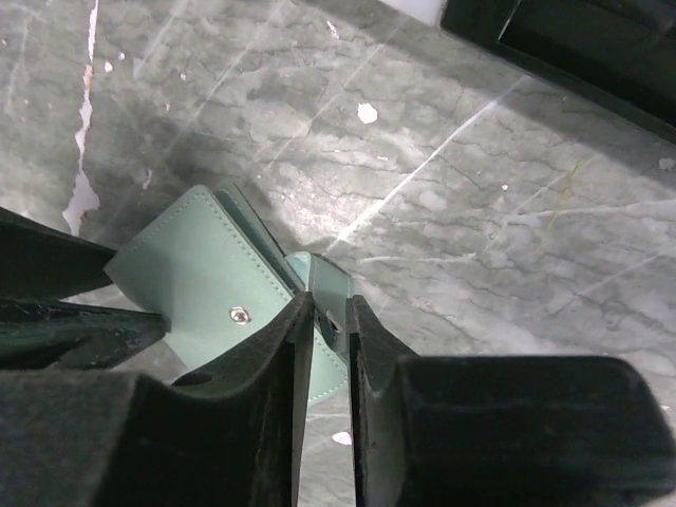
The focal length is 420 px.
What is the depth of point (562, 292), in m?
0.154
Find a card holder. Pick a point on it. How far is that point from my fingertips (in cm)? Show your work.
Where the fingertips would meet: at (337, 297), depth ≈ 14.9 cm
Card holder: at (207, 268), depth ≈ 17.1 cm
Forward = object depth − fingertip depth = 17.1 − 14.9 = 2.2 cm
Right of the fingertips ≈ -5.4 cm
Down from the fingertips ≈ -0.9 cm
Total distance = √(forward² + right² + down²) = √(2.2² + (-5.4)² + (-0.9)²) = 5.9 cm
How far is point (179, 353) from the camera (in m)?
0.194
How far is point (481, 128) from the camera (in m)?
0.141
